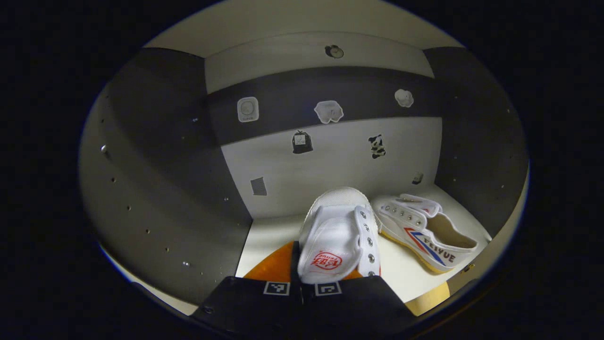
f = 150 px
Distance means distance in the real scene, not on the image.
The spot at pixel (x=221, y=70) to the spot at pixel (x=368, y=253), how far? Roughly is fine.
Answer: 340 millimeters.
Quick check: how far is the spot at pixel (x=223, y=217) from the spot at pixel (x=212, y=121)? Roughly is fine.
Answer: 183 millimeters.
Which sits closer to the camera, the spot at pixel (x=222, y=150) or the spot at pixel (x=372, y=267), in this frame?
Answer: The spot at pixel (x=372, y=267).
